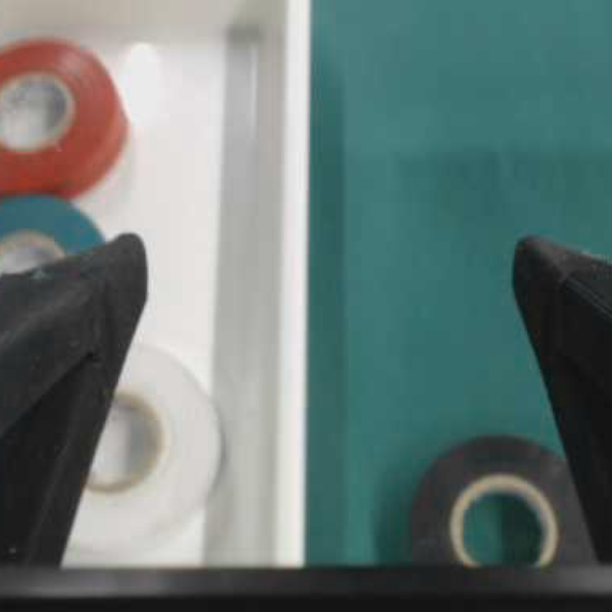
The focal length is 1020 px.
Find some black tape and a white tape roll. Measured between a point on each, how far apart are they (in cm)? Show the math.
Black tape: at (507, 464), depth ≈ 37.2 cm
White tape roll: at (160, 448), depth ≈ 38.4 cm
Gap across the image ≈ 12.9 cm
Depth gap = 38.4 - 37.2 = 1.2 cm
Total distance = √(gap across the image² + depth gap²) = √(12.9² + 1.2²) = 13.0 cm
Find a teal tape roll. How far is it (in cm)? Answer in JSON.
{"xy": [24, 232], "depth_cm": 41.6}
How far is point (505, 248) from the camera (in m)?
0.42
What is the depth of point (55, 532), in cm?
13.1
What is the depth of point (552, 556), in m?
0.36
